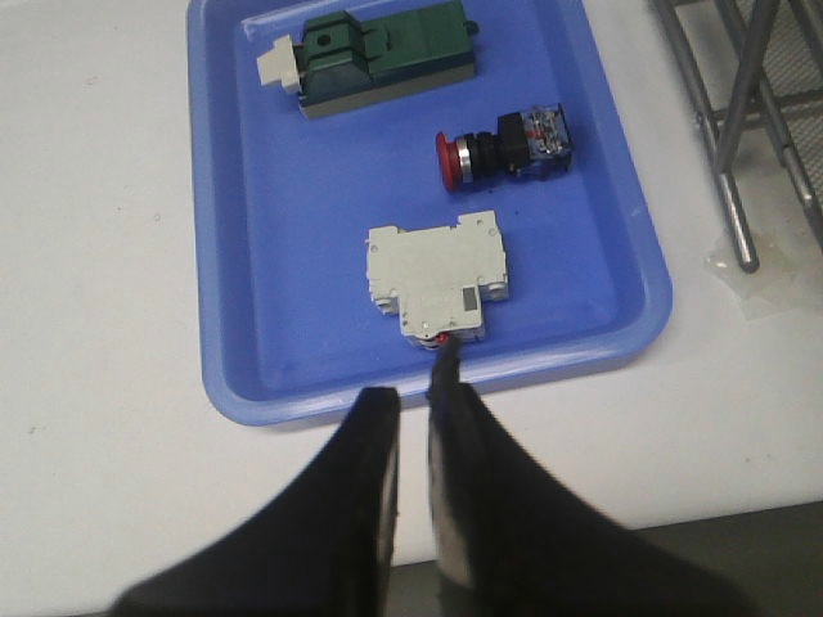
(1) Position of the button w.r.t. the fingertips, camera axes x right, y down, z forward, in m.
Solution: 0.052, -0.110, 0.243
